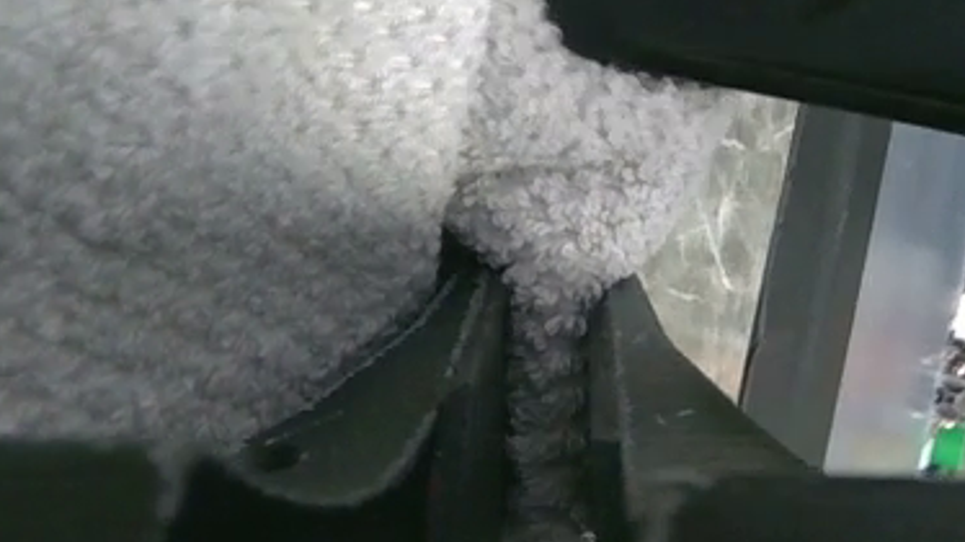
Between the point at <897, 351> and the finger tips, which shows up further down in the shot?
The point at <897, 351>
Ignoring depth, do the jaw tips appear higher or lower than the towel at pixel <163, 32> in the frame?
Lower
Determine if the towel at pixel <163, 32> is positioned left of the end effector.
Yes
